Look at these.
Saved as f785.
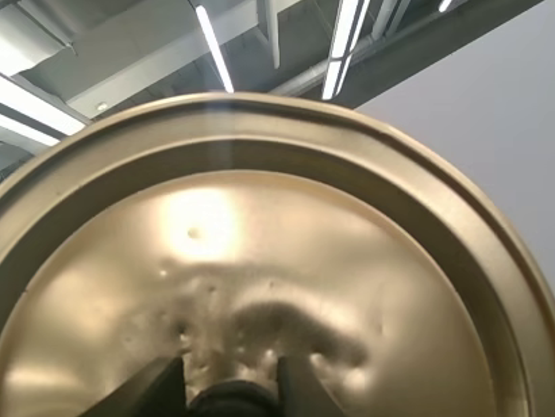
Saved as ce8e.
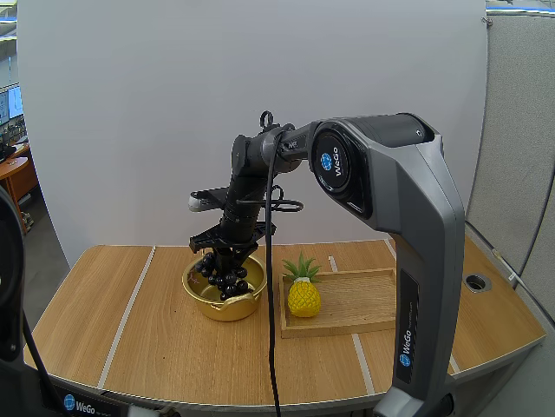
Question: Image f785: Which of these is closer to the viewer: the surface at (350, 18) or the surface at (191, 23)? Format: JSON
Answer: {"value": "surface at (350, 18)"}

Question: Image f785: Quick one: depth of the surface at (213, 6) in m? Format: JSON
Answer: {"value_m": 2.83}

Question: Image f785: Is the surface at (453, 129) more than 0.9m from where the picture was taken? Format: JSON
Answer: {"value": false}

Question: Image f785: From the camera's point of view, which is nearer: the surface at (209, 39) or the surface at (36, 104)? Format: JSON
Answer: {"value": "surface at (36, 104)"}

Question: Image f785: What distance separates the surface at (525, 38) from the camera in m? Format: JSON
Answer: {"value_m": 0.42}

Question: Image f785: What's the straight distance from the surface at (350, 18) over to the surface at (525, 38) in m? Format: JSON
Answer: {"value_m": 2.09}

